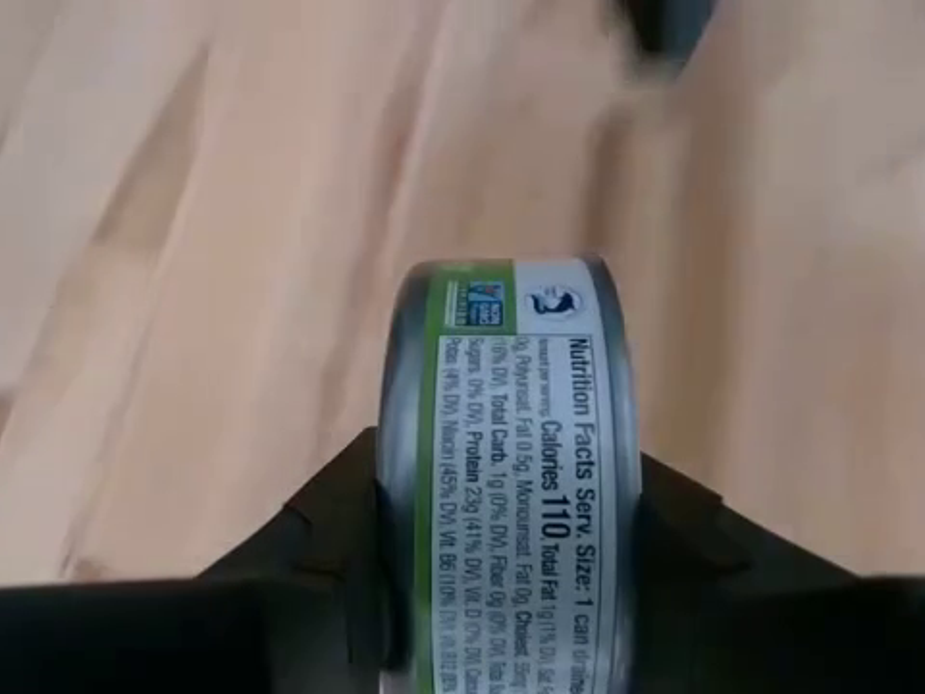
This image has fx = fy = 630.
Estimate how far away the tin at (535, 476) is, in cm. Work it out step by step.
Real span ≈ 3.3 cm
Edge pixels: (380, 476), (638, 476)
Span in the image = 638 - 380 = 258 px
Depth = focal length * real span / span in the image = 630 * 3.3 / 258 = 8.1 cm
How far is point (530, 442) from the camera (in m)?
0.080
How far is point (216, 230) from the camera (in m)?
0.280
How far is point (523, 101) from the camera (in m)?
0.312
